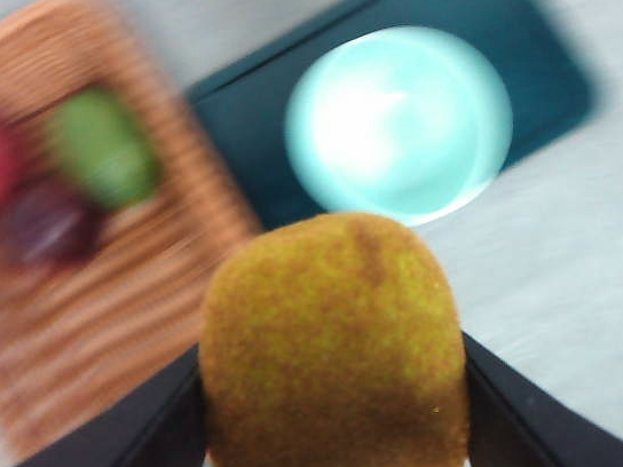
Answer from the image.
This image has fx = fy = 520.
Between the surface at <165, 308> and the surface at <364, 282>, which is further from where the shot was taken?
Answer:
surface at <165, 308>
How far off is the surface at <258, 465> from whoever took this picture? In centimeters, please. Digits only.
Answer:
9.6
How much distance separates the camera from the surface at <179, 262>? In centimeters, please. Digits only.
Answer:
37.0
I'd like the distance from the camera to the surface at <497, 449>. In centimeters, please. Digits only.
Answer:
9.1
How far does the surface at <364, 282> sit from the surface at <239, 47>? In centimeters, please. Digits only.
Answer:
32.5
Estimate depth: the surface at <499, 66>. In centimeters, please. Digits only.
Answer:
36.1
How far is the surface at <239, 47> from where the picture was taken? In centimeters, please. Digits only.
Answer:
38.0
